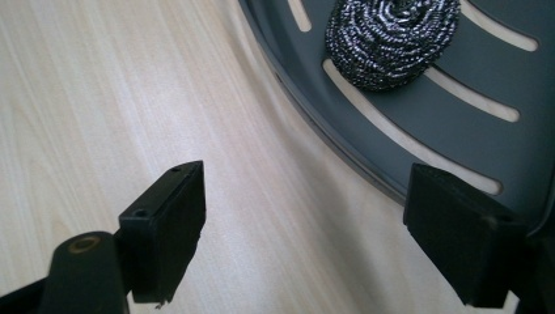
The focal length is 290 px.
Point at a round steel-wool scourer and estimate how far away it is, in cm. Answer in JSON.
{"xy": [388, 35], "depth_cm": 12.6}
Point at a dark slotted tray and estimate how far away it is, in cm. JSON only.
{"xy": [503, 148], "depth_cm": 15.1}
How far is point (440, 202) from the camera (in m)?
0.08
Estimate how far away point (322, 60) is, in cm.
16.7
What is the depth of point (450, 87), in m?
0.16
